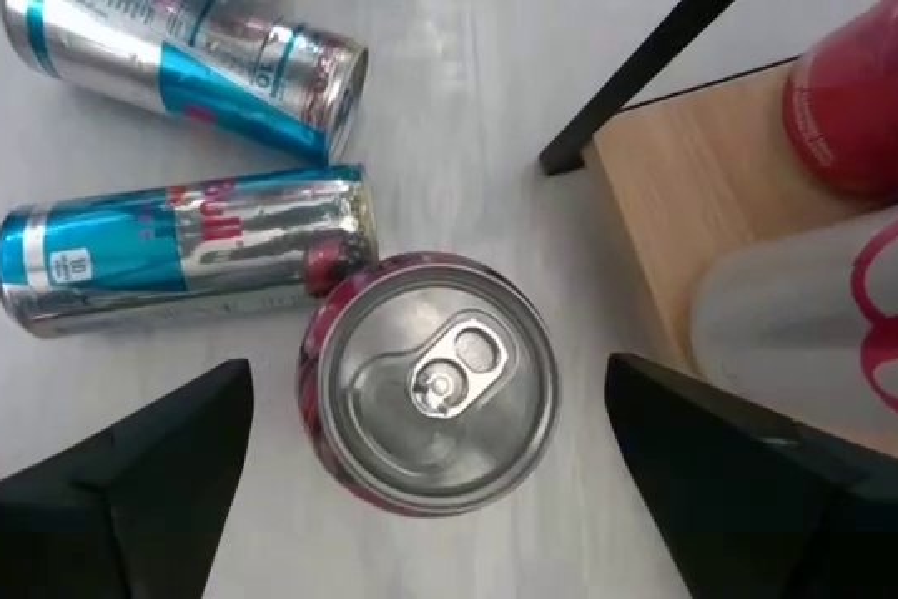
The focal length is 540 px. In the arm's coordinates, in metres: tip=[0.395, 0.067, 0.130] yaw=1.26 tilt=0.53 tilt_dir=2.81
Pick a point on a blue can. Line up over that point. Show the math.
Blue can: at (213, 64)
Spot straight below the gripper: (423, 390)
Gap right in the image ≈ -0.068 m
Gap up in the image ≈ 0.118 m
Image right, in the arm's axes = (cos(yaw), sin(yaw)) = (cos(1.26), sin(1.26)) = (0.306, 0.952)
Image up, in the arm's axes = (-sin(yaw), cos(yaw)) = (-0.952, 0.306)
Move = gap right · image right + gap up · image up = -0.068 · (0.306, 0.952) + 0.118 · (-0.952, 0.306) = (-0.133, -0.029) m
Goal = tip + move = (0.395, 0.067) + (-0.133, -0.029) = (0.262, 0.038) m
Length of the move = √((-0.133)² + (-0.029)²) = 0.136 m
Lined up before moving (within 0.02 m)? 0.136 ≥ 0.02, so no
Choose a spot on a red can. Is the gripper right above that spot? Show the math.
Red can: at (848, 82)
Spot straight below the gripper: (423, 390)
Gap right in the image ≈ 0.150 m
Gap up in the image ≈ 0.103 m
Image right, in the arm's axes = (cos(yaw), sin(yaw)) = (cos(1.26), sin(1.26)) = (0.306, 0.952)
Image up, in the arm's axes = (-sin(yaw), cos(yaw)) = (-0.952, 0.306)
Move = gap right · image right + gap up · image up = 0.150 · (0.306, 0.952) + 0.103 · (-0.952, 0.306) = (-0.052, 0.174) m
Goal = tip + move = (0.395, 0.067) + (-0.052, 0.174) = (0.343, 0.241) m
Length of the move = √((-0.052)² + 0.174²) = 0.182 m
Lined up (within 0.02 m)? 0.182 ≥ 0.02, so no
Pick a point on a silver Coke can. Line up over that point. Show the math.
Silver Coke can: at (428, 373)
Spot straight below the gripper: (423, 390)
Gap right in the image ≈ 0.002 m
Gap up in the image ≈ 0.004 m
Image right, in the arm's axes = (cos(yaw), sin(yaw)) = (cos(1.26), sin(1.26)) = (0.306, 0.952)
Image up, in the arm's axes = (-sin(yaw), cos(yaw)) = (-0.952, 0.306)
Move = gap right · image right + gap up · image up = 0.002 · (0.306, 0.952) + 0.004 · (-0.952, 0.306) = (-0.003, 0.003) m
Goal = tip + move = (0.395, 0.067) + (-0.003, 0.003) = (0.392, 0.070) m
Length of the move = √((-0.003)² + 0.003²) = 0.004 m
Lined up before moving (within 0.02 m)? 0.004 < 0.02, so yes
